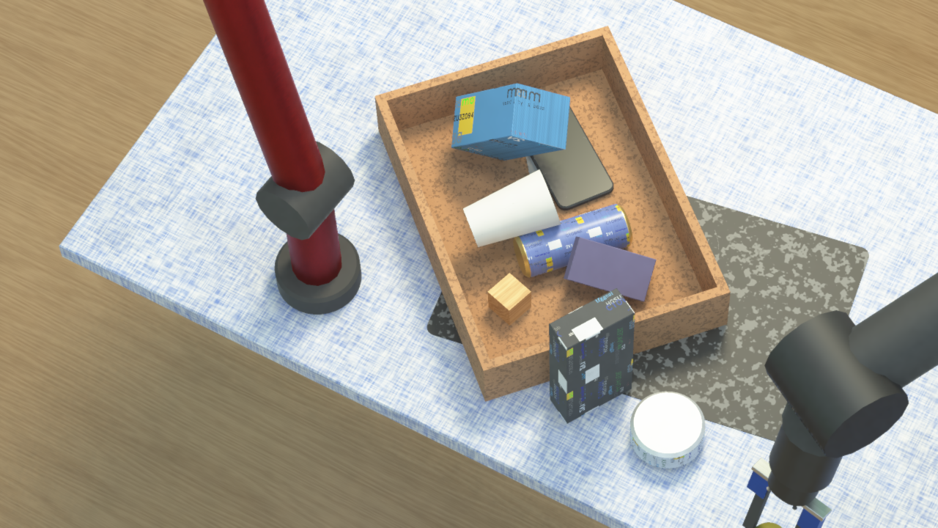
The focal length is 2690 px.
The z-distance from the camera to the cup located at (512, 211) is 3.12 metres.
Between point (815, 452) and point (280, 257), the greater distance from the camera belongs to point (280, 257).
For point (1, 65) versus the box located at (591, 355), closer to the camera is the box located at (591, 355).
